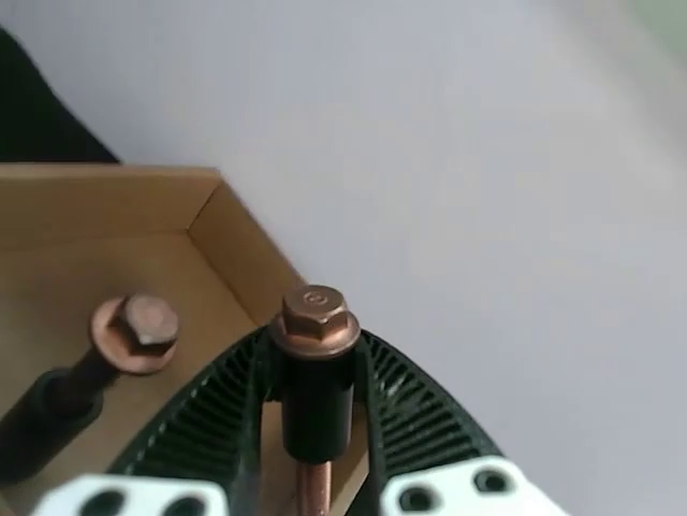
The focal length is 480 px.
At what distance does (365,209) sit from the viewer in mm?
336

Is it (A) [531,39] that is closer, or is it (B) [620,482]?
(A) [531,39]

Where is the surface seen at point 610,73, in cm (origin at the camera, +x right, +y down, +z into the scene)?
(14.7, -10.6, 28.0)

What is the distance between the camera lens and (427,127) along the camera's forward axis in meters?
0.313

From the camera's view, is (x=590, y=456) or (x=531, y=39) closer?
(x=531, y=39)

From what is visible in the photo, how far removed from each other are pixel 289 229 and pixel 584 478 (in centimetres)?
28.2

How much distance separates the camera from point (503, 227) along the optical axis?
32.3 cm

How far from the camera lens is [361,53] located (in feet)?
1.007

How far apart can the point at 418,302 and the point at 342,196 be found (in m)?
0.093

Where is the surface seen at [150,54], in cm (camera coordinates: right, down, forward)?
(-14.5, -14.4, 34.5)

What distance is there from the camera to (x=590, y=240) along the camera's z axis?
31.5cm

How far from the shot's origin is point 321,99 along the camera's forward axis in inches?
12.68

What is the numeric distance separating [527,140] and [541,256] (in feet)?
0.254

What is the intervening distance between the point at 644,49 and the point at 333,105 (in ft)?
0.605

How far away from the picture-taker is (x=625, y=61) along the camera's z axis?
278 millimetres

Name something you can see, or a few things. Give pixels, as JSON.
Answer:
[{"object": "cardboard box", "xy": [96, 199]}, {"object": "bolt", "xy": [315, 323]}]

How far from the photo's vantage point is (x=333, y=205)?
341 mm
